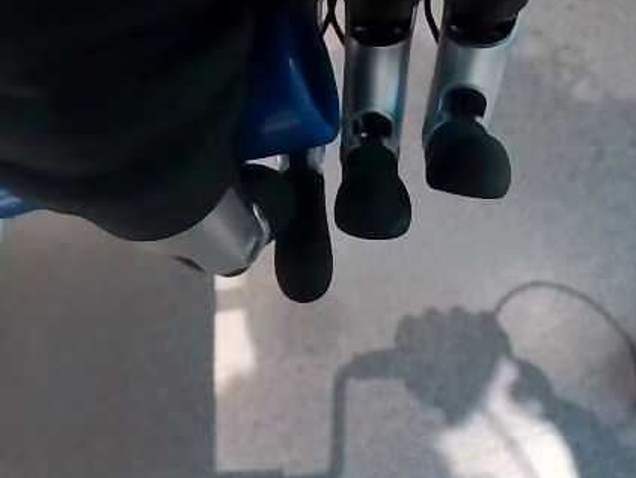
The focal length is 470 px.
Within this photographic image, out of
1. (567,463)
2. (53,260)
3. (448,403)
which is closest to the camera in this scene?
(567,463)

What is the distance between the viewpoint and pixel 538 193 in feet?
1.33

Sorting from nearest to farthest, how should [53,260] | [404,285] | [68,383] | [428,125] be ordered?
[428,125], [404,285], [68,383], [53,260]

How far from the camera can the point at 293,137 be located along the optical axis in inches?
3.79

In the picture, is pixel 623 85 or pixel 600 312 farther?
pixel 623 85

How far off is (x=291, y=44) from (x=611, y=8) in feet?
1.50

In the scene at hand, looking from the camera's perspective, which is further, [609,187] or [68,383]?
[68,383]

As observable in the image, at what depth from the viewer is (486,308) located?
39.5 cm

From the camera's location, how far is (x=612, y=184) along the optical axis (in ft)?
1.26

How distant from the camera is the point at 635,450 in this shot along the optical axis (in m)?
0.33

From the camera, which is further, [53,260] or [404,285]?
[53,260]

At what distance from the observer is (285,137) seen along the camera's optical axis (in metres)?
0.10

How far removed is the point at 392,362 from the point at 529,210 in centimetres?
17.4

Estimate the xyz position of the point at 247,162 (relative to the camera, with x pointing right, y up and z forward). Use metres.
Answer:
(-0.015, 0.016, 0.098)

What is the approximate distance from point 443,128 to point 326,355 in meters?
0.35

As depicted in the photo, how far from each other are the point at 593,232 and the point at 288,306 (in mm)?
270

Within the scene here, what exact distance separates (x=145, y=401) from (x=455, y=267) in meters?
0.34

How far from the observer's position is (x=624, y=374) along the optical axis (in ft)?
1.14

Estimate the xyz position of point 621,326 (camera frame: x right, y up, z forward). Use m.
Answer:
(0.225, -0.065, 0.356)

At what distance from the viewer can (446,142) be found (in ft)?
0.36

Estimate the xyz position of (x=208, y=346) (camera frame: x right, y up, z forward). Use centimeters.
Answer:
(-11.2, -10.9, 48.4)

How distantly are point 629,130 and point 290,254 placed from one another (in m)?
0.39

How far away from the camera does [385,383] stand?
40.8 cm
